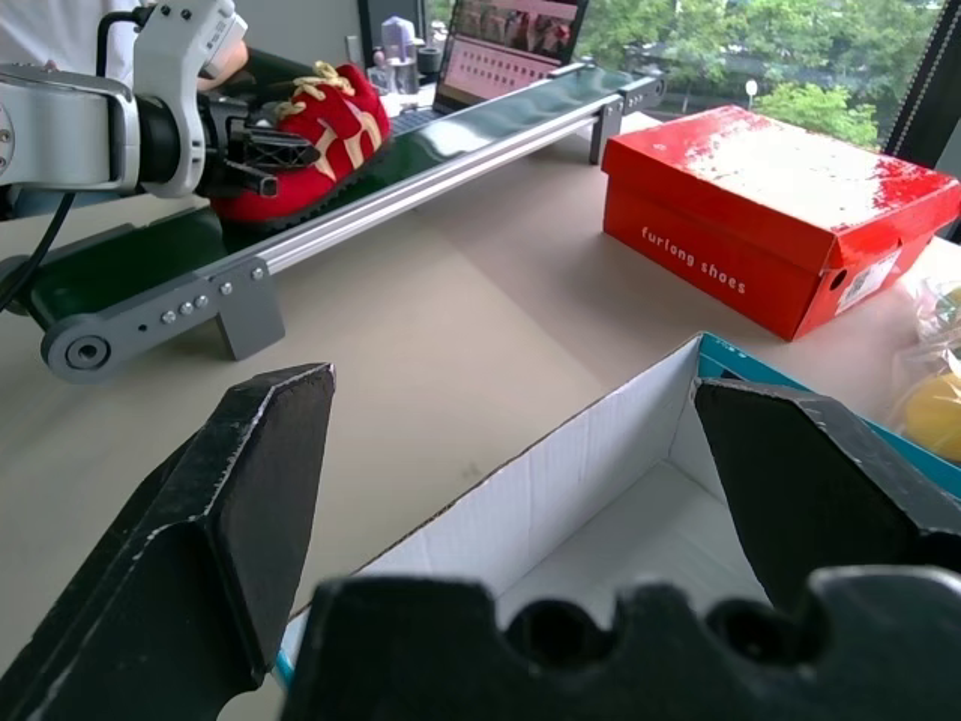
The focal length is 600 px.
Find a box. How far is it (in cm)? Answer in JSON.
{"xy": [786, 221], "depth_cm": 37.5}
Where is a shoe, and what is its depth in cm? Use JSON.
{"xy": [335, 108], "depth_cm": 42.3}
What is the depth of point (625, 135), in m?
0.484
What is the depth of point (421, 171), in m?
0.477
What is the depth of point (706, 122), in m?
0.513
